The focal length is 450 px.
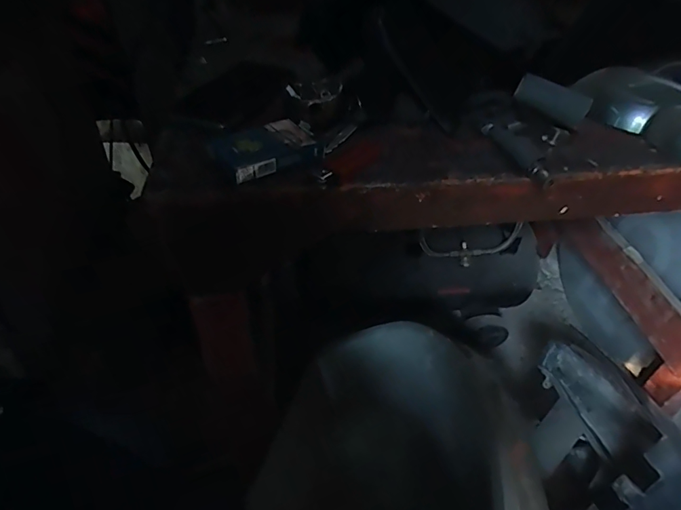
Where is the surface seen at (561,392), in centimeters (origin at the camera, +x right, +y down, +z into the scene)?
(35.0, 21.7, 71.4)

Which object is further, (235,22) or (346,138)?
(235,22)

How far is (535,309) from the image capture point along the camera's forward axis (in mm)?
1124

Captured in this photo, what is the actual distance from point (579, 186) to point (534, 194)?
4.0cm

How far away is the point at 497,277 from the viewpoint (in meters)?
0.91

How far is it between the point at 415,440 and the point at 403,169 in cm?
39.5

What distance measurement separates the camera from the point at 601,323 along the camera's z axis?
1.01m

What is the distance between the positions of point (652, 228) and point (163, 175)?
898 mm

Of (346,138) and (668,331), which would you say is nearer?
(346,138)

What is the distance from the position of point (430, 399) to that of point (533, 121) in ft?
1.25

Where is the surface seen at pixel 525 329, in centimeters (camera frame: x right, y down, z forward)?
(44.1, 17.7, 108.0)

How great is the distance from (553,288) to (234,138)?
1.03m

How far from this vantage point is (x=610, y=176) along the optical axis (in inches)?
15.90

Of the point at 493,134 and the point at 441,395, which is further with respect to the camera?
the point at 441,395

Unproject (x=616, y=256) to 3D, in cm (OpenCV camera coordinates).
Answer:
(53.5, 0.2, 87.6)

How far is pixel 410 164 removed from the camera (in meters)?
0.39

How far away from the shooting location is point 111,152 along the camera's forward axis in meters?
0.94

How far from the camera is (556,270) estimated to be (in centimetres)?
117.9

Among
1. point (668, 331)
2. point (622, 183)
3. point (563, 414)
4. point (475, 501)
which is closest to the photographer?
point (622, 183)

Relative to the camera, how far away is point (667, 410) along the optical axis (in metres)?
0.81

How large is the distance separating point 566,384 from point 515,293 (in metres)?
0.27

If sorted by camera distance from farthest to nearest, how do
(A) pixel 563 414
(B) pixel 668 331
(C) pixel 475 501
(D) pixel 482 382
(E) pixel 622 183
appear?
(B) pixel 668 331 > (A) pixel 563 414 > (D) pixel 482 382 > (C) pixel 475 501 > (E) pixel 622 183

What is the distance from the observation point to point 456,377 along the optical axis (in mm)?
624
